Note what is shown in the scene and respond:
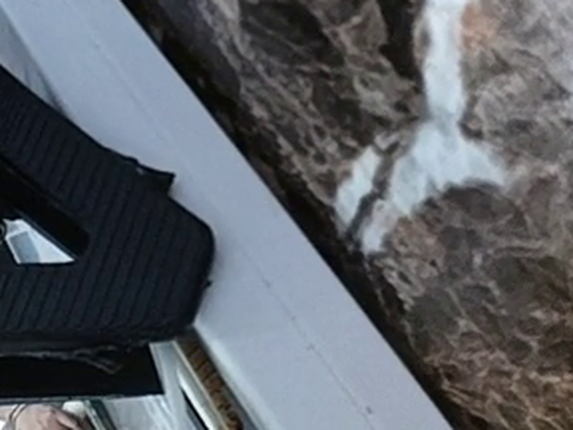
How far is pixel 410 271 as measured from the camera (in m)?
0.08

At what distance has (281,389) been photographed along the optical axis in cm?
8.0

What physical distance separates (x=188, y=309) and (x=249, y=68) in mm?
32

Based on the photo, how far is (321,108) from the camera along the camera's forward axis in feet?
0.26

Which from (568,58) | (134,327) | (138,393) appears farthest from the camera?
(138,393)

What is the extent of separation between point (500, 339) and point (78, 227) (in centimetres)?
5.1

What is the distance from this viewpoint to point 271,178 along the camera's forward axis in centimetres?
9.7

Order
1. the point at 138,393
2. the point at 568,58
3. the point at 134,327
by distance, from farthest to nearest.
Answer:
the point at 138,393
the point at 134,327
the point at 568,58

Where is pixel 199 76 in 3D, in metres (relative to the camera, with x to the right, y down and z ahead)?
(-0.013, -0.021, 0.103)

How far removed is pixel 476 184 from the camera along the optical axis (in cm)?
6.2

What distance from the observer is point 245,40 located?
0.09 meters

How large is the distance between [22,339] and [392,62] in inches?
2.05

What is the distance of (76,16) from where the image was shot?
0.333 feet

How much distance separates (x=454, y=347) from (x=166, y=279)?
3.5 cm

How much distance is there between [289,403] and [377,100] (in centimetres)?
3.6

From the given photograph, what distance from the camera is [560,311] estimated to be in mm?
60

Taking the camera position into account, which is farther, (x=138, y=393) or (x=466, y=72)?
(x=138, y=393)

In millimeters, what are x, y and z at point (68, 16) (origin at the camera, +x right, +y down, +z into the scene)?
(-35, -31, 101)

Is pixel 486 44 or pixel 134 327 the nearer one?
pixel 486 44

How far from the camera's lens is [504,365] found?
0.232 ft

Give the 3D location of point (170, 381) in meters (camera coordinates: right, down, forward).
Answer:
(-0.018, 0.026, 0.104)

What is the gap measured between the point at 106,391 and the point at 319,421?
53mm

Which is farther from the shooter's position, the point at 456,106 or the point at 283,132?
the point at 283,132
